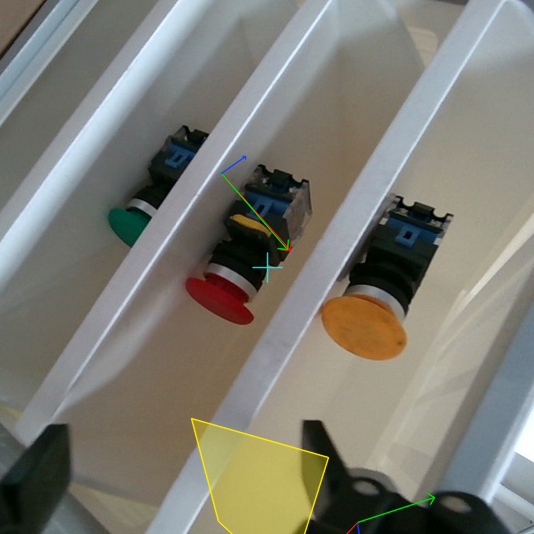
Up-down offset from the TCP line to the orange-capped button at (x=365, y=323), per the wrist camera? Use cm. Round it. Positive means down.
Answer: -4
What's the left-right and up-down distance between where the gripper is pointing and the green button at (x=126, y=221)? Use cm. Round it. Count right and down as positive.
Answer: (-4, -8)
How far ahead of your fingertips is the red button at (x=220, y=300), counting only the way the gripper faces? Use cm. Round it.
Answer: 5
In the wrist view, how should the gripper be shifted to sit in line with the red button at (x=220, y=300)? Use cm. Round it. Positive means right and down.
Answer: (1, -4)
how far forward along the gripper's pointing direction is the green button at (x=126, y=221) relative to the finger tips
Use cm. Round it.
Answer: 9
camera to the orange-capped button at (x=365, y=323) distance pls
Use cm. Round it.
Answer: 19
